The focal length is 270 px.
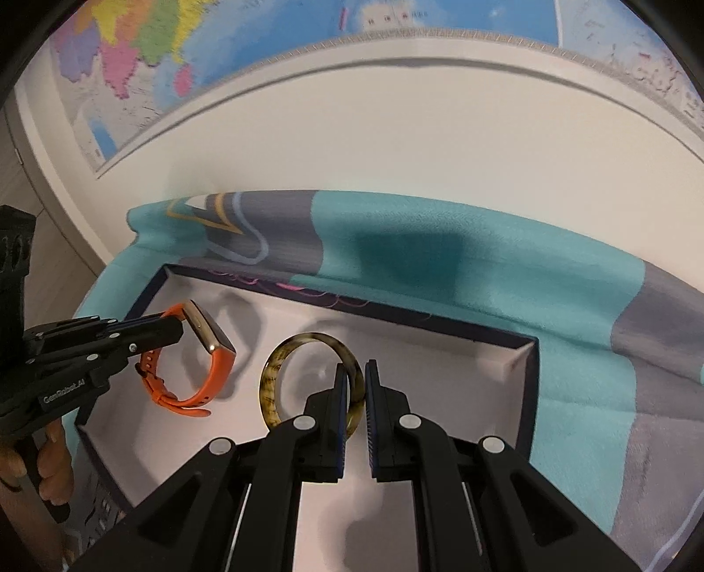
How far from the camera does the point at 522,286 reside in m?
0.156

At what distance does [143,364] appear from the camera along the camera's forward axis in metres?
0.124

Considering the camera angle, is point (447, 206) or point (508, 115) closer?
point (508, 115)

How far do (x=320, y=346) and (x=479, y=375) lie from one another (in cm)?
9.4

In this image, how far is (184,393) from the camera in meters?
0.158

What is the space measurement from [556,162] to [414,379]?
151 mm

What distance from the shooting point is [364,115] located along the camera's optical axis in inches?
5.44

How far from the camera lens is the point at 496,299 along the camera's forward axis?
170mm

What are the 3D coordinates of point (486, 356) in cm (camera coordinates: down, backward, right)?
(2.8, -13.2, 7.2)

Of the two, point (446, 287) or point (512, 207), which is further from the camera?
point (446, 287)

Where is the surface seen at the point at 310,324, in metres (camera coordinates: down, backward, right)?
(0.012, -0.169, -0.027)

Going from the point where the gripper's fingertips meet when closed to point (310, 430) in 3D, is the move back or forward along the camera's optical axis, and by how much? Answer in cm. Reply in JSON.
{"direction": "back", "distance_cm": 5.7}

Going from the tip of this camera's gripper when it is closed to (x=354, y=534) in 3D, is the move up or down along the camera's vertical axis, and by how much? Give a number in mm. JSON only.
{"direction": "down", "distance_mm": 76}

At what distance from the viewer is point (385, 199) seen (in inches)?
6.87

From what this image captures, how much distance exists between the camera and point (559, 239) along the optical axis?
0.130 meters

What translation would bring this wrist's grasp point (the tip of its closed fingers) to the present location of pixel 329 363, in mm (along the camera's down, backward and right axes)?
(-2, -26, -15)

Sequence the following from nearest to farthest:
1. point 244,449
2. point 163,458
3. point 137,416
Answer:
1. point 244,449
2. point 163,458
3. point 137,416

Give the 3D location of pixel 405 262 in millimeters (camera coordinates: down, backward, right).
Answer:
(-30, -189, 37)

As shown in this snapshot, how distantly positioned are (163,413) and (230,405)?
6.4 centimetres

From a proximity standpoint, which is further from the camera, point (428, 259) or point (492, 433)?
point (428, 259)

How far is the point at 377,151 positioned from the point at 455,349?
13.2 cm

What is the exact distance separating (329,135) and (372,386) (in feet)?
0.526

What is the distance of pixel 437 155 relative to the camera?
0.141 meters

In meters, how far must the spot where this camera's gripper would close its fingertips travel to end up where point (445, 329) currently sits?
0.051

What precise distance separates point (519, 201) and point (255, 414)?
0.682ft

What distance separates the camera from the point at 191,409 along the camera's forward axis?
0.420 ft

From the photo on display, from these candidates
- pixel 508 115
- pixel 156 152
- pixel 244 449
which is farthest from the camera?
pixel 156 152
